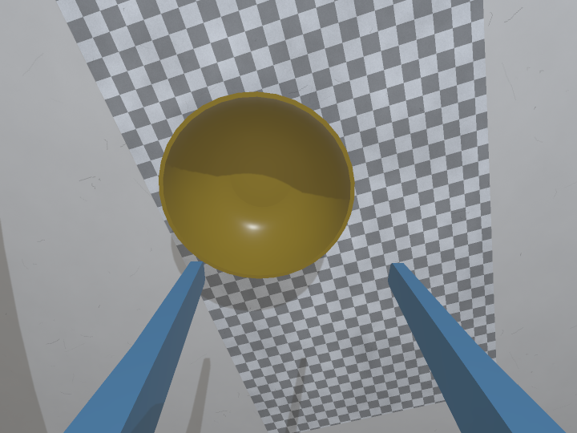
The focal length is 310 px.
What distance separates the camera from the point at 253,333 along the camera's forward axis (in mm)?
334

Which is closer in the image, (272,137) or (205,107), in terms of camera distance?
(205,107)

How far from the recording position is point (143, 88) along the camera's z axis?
0.781ft

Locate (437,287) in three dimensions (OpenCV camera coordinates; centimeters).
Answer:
(15.3, 7.3, 31.7)

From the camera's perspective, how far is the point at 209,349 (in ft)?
1.123

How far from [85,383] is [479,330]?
451 mm

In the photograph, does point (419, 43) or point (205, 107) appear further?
point (419, 43)

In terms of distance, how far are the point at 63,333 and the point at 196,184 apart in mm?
237

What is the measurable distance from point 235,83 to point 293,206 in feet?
0.358

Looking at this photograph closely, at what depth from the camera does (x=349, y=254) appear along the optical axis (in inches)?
11.78

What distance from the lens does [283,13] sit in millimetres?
221

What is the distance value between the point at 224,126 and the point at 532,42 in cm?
24.0

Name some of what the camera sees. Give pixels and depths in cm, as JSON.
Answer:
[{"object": "bowl", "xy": [256, 184], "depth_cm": 26.6}]

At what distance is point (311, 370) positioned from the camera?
1.174ft

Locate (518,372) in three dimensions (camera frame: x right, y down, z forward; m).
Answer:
(0.273, 0.185, 0.368)

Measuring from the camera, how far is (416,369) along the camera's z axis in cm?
36.1

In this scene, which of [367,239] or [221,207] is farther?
[367,239]

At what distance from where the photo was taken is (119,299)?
12.36 inches
